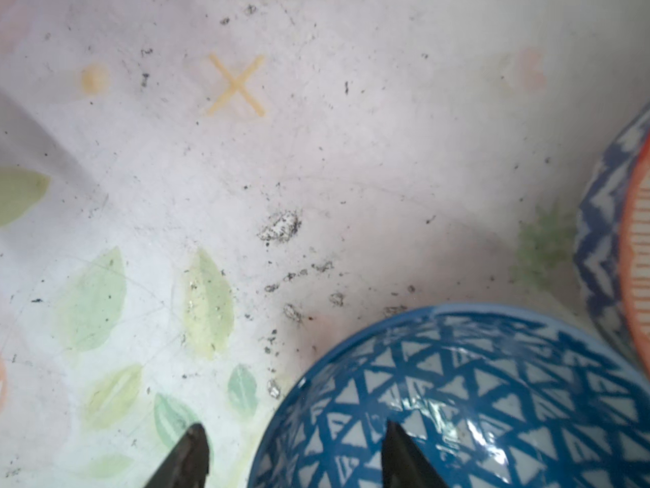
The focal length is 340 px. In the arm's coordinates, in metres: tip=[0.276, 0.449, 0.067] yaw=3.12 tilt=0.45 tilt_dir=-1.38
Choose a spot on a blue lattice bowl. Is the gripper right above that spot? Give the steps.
Blue lattice bowl: pixel (502, 426)
Spot straight below the gripper: (302, 369)
Gap right in the image ≈ 0.073 m
Gap up in the image ≈ -0.010 m
Image right, in the arm's axes = (cos(yaw), sin(yaw)) = (cos(3.12), sin(3.12)) = (-1.000, 0.022)
Image up, in the arm's axes = (-sin(yaw), cos(yaw)) = (-0.022, -1.000)
Move = gap right × image right + gap up × image up = 0.073 × (-1.000, 0.022) + (-0.010) × (-0.022, -1.000) = (-0.073, 0.012) m
New position = tip + move = (0.276, 0.449) + (-0.073, 0.012) = (0.203, 0.461) m
Length of the move = √((-0.073)² + 0.012²) = 0.074 m
Lined up (within 0.02 m)? 0.074 ≥ 0.02, so no
